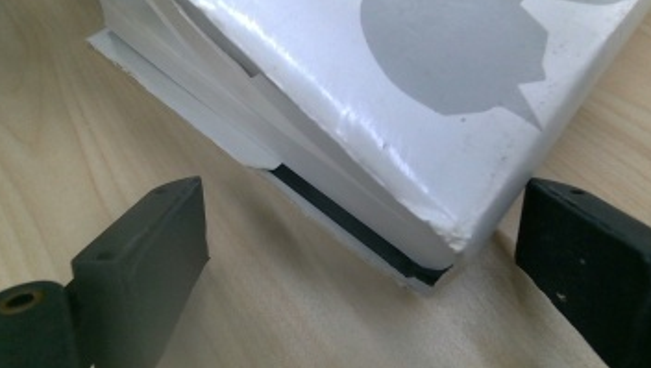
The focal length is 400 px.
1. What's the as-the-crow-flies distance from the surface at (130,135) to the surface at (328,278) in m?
A straight line from the surface at (130,135) to the surface at (328,278) would be 0.079 meters long.
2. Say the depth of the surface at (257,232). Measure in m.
The surface at (257,232) has a depth from the camera of 0.111 meters.
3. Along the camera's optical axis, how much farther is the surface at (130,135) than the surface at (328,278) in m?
Taking the surface at (328,278) as the reference, the surface at (130,135) is farther away by 0.025 meters.
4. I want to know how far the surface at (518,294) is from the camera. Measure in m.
The depth at the surface at (518,294) is 0.100 meters.
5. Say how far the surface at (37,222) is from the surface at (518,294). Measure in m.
Straight-line distance, the surface at (37,222) to the surface at (518,294): 0.132 meters.
